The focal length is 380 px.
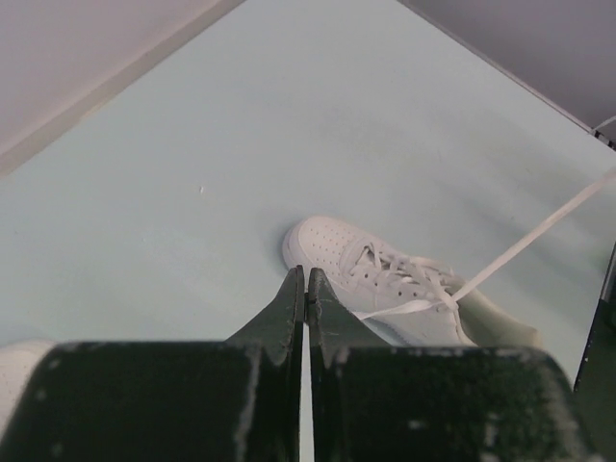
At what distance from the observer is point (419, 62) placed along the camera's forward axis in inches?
25.06

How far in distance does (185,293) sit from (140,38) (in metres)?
0.347

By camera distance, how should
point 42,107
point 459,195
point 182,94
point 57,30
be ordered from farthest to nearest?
point 459,195 > point 182,94 > point 42,107 > point 57,30

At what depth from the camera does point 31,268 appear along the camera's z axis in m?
0.392

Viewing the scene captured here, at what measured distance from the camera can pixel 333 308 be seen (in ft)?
0.335

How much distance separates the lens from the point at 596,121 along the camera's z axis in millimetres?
721

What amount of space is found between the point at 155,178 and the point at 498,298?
46.9 cm

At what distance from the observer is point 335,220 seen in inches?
17.14

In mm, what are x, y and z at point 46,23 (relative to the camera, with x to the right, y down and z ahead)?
(-268, -213, 378)

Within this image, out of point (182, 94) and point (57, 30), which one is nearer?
point (57, 30)

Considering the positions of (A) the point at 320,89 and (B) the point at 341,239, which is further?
(A) the point at 320,89

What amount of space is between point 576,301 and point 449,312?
303 mm

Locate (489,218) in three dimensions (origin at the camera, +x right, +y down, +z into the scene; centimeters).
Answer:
(26.1, -2.3, 54.7)

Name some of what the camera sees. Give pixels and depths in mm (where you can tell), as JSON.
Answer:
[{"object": "lace strip", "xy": [395, 308]}, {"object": "shoe", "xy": [380, 274], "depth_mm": 385}]

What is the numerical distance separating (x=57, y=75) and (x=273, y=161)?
0.872ft

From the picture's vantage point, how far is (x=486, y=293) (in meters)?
0.501

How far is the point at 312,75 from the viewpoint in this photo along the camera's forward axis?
1.881ft

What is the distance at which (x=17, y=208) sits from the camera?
1.348ft
